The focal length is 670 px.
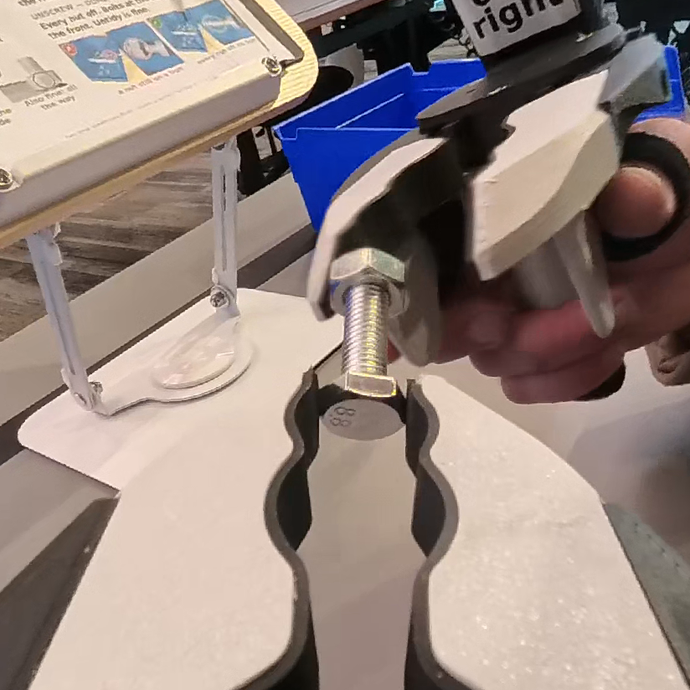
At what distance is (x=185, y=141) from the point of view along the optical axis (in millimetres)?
413

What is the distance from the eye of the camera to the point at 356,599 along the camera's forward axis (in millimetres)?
292

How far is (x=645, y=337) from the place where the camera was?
263 mm

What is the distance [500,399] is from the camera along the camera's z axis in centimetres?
39.6

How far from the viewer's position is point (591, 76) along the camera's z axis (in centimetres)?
20.5

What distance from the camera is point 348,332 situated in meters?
0.140

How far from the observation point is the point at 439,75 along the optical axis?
74.2cm

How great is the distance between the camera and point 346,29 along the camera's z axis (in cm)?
270.4

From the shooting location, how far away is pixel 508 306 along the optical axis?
24.2 cm
